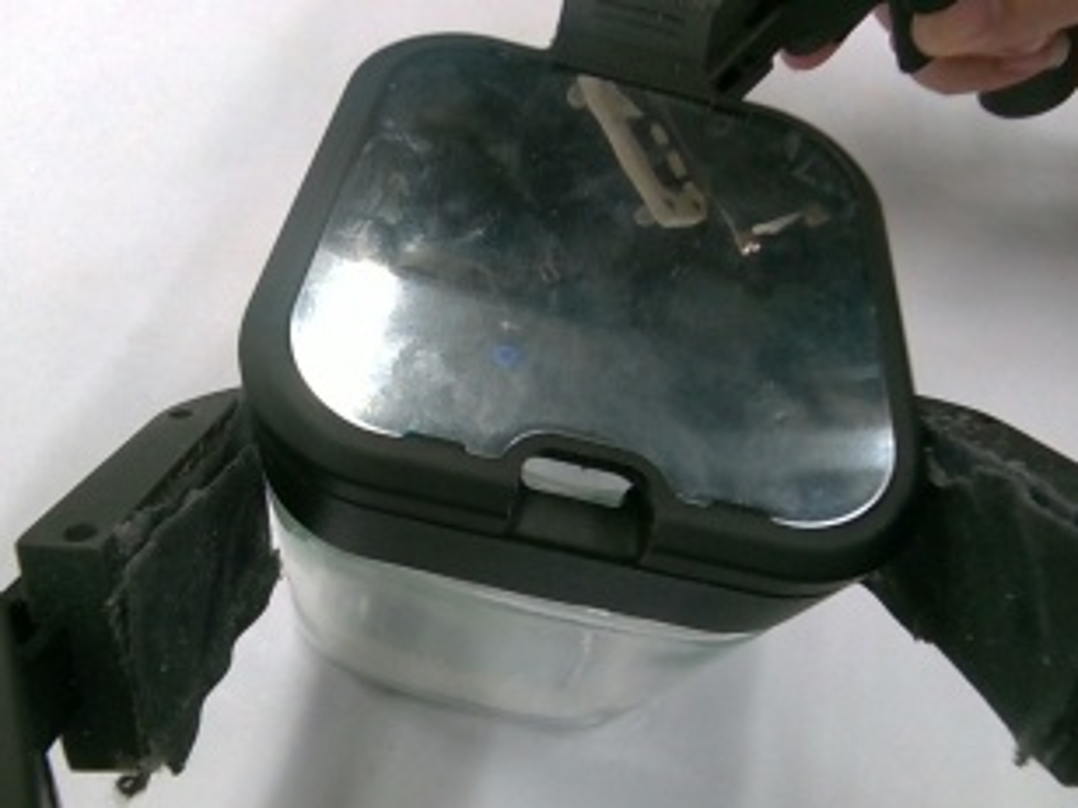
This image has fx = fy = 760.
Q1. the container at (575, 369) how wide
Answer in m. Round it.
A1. 0.07 metres.

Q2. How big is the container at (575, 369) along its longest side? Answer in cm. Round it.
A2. 10 centimetres.

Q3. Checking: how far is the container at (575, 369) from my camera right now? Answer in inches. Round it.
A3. 3 inches.

